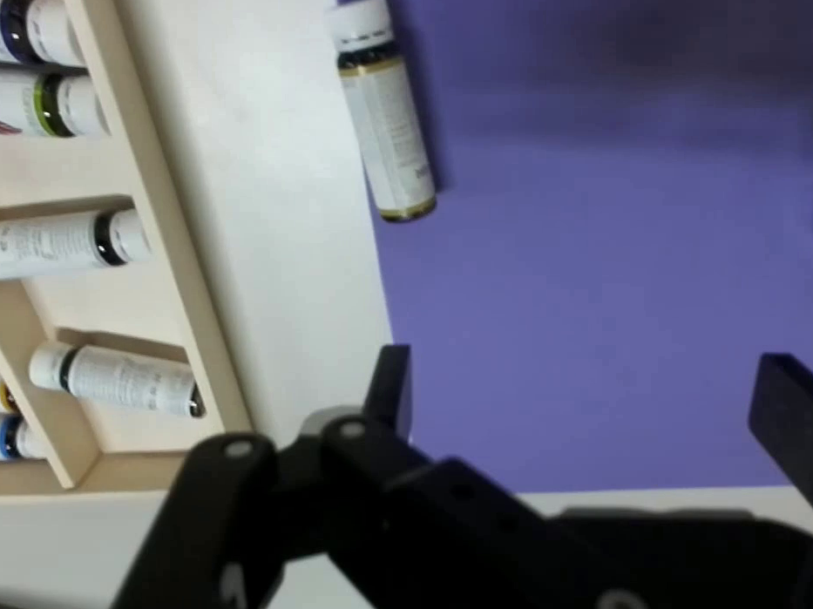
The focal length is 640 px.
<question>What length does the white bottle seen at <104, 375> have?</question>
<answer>roughly 0.078 m</answer>
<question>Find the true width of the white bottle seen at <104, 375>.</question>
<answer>roughly 0.024 m</answer>
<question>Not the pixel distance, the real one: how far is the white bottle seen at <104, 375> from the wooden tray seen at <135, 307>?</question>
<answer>roughly 0.034 m</answer>
